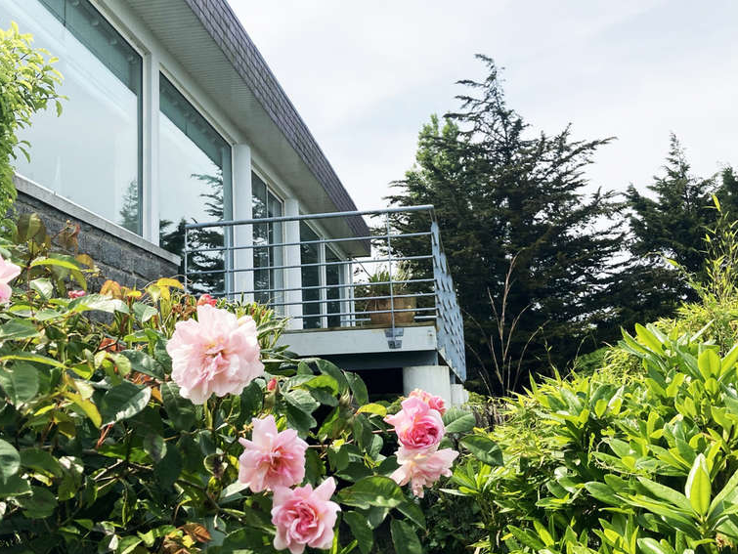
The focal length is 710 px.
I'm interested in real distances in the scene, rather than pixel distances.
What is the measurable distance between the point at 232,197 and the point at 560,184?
12.6 metres

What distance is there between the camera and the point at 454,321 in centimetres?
1064

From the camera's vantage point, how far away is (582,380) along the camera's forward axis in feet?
7.60

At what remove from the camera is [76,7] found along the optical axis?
17.6 ft

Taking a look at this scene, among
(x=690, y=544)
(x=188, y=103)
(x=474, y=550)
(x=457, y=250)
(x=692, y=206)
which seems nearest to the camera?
(x=690, y=544)

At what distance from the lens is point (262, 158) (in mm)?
10100

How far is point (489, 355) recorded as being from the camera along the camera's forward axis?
1782cm

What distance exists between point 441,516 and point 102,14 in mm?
4828

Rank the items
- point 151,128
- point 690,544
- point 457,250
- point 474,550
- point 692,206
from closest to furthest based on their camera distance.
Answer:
point 690,544, point 474,550, point 151,128, point 457,250, point 692,206

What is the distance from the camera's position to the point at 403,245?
19508 millimetres

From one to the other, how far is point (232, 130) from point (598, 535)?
7883mm

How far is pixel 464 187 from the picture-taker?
781 inches

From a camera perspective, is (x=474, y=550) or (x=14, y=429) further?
(x=474, y=550)

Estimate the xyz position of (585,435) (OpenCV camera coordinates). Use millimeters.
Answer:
(590, 432, 1987)

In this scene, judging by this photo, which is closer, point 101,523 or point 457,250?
point 101,523

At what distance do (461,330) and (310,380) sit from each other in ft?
37.1

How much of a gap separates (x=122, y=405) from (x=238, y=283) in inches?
297

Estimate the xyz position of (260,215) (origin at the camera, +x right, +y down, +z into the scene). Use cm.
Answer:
(-157, -90, 1024)

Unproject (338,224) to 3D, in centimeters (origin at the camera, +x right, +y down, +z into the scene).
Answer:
(-59, -102, 1364)

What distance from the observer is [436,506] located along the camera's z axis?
125 inches

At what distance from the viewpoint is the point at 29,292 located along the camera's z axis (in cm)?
159

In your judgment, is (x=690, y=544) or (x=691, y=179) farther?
(x=691, y=179)

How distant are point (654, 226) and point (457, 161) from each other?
20.5 feet
